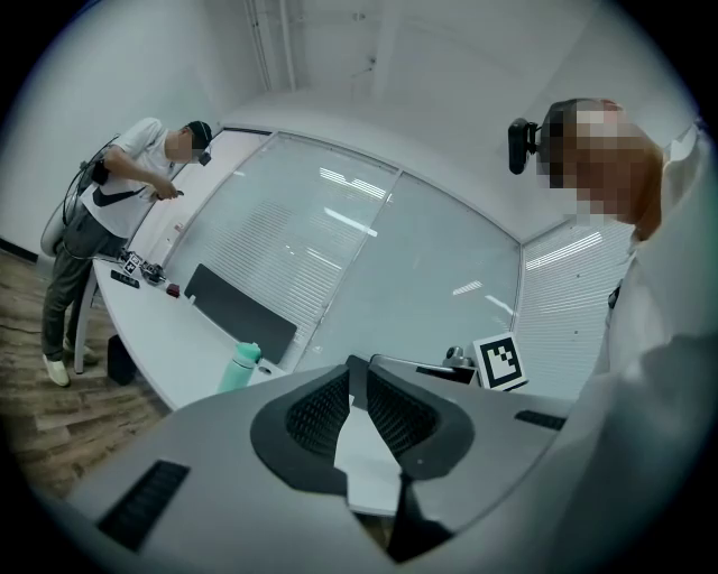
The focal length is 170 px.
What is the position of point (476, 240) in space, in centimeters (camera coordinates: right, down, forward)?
(91.6, -33.7, 113.8)

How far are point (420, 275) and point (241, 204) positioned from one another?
1.360m

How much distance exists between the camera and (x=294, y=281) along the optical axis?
952 millimetres

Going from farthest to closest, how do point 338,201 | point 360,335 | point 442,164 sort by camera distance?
point 442,164 → point 338,201 → point 360,335

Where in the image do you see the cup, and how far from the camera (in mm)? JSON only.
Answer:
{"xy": [240, 367], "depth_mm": 323}

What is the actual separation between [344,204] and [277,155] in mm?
840

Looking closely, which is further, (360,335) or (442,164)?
(442,164)

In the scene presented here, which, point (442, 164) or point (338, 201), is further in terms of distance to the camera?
point (442, 164)

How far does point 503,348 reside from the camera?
162 mm

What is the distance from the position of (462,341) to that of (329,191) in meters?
1.370

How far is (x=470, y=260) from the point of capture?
3.576ft

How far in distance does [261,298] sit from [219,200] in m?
0.934

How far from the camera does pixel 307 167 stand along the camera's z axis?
116.5 cm

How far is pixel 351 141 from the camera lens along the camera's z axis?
1.259 meters

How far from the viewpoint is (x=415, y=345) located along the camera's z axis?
3.043 feet

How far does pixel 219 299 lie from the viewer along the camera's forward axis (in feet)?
2.810

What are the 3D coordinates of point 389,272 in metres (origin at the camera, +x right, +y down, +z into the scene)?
(0.193, -0.066, 1.012)

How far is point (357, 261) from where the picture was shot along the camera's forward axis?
101.2 centimetres
